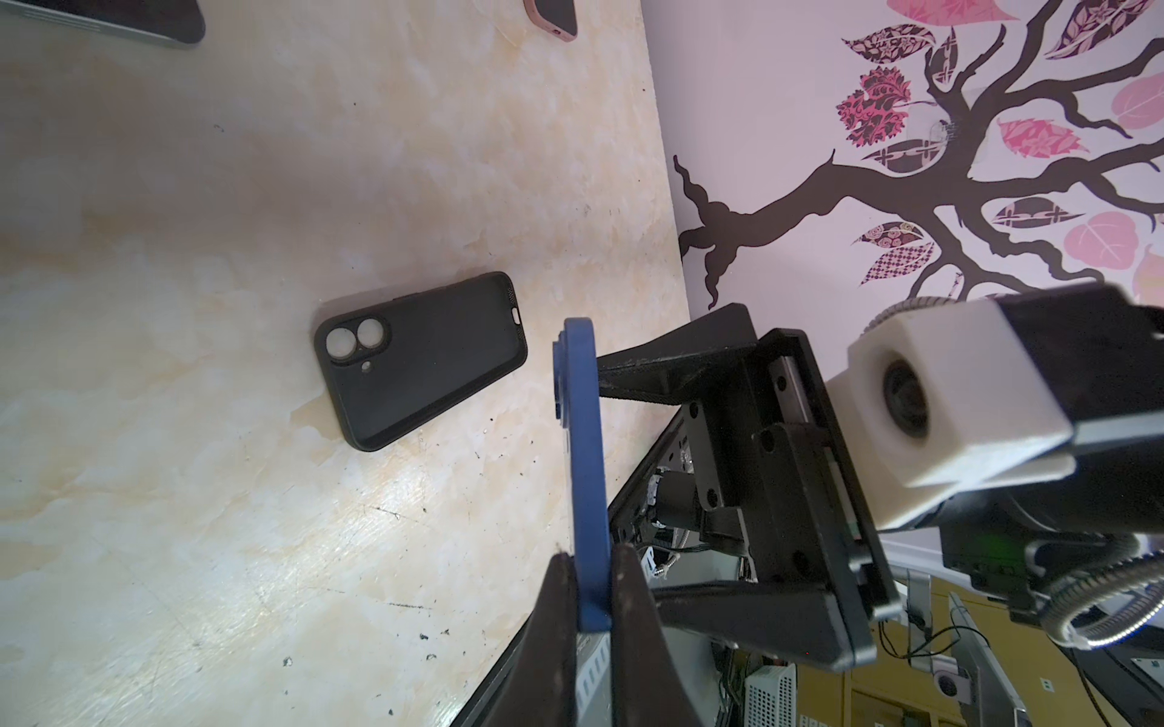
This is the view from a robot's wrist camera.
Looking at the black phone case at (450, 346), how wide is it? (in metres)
About 0.074 m.

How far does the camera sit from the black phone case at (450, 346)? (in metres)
About 0.282 m.

